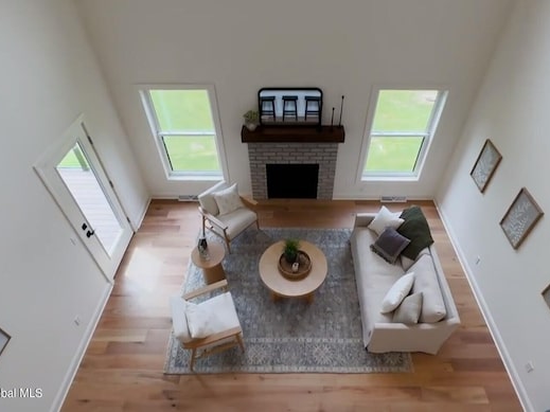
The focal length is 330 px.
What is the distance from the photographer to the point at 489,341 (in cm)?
392

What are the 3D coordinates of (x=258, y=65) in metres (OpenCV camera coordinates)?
(-0.21, -1.80, 4.21)

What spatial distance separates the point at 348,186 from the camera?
563 centimetres

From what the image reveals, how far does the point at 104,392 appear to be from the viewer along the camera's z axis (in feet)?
12.0

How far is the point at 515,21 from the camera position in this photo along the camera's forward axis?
11.8 ft

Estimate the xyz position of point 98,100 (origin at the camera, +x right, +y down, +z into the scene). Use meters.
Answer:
(-2.26, -1.36, 4.26)

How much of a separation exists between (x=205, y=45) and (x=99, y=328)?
376 cm

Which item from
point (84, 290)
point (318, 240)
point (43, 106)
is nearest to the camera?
point (43, 106)

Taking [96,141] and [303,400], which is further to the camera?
[96,141]

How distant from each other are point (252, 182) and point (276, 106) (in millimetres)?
1439

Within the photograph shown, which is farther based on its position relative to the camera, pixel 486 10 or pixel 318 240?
pixel 318 240

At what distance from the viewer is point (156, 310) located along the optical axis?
14.2 ft

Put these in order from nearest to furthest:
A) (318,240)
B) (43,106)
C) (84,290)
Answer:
(43,106) → (84,290) → (318,240)

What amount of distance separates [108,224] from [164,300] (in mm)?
1440

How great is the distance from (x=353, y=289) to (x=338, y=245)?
0.81 metres

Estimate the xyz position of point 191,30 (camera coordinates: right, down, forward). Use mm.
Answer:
(-989, -2089, 3926)

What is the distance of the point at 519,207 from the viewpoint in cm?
351

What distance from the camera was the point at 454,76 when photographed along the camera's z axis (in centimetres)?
422

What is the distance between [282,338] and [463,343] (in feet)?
7.16

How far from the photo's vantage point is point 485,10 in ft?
12.0

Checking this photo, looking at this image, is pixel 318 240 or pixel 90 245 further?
pixel 318 240

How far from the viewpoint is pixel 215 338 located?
11.4 ft

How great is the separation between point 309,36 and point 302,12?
0.28 meters
